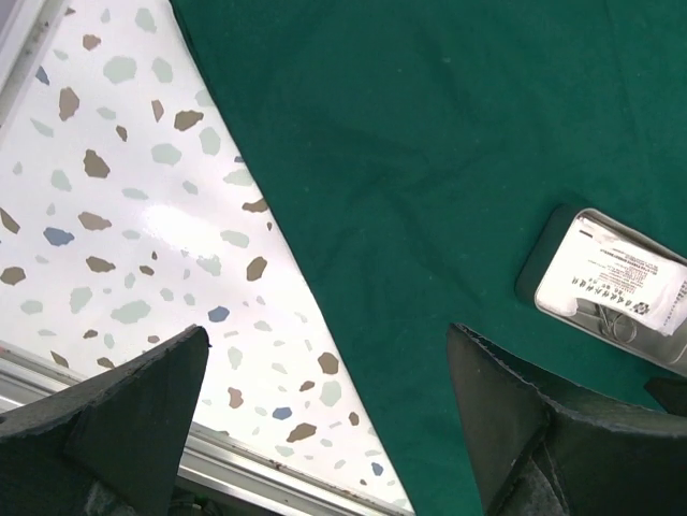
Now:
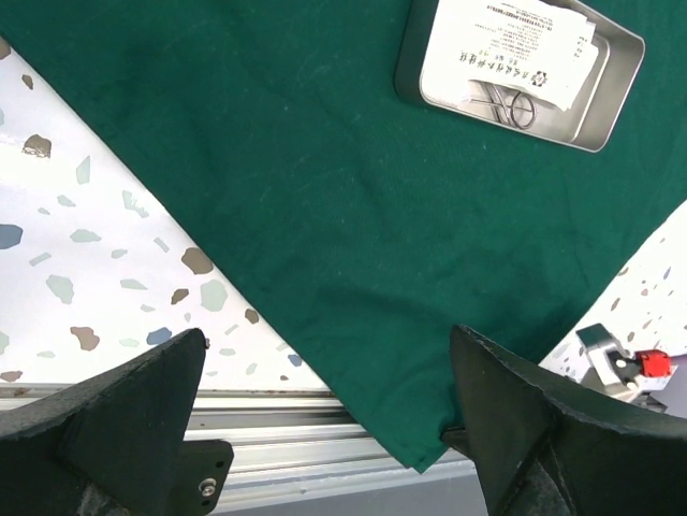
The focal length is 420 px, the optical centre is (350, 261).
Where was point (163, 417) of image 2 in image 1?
on the gripper
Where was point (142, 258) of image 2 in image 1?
[292, 351]
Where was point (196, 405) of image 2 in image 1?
[288, 481]
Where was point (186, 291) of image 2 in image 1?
[312, 384]
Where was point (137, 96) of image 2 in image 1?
[329, 244]
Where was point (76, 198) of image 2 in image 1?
[267, 299]
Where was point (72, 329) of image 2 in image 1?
[229, 388]
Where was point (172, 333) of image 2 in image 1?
[292, 414]
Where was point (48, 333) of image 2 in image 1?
[214, 387]
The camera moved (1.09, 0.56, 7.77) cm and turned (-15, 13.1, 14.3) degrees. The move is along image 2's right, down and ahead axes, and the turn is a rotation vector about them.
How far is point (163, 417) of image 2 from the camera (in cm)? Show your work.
In image 1: it moves with the camera, so can't triangulate
Estimated depth ≈ 11.2 cm
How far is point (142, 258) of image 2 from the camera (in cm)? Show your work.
In image 1: (292, 351)
Lens distortion: small
Corrected for the turn = (292, 351) rotated by (15, -13.1, -14.3) degrees = (204, 266)
Shift in x = 204 - 142 = 62 px
Pixels from centre = 204 - 350 = -146 px
Depth = (focal length · move right - pixels from centre · move ahead) / shift = (420 · 1.09 - (-146) · 7.77) / 62 = (457.8 - (-1134.42)) / 62 = 1592.22 / 62 = 25.7 cm
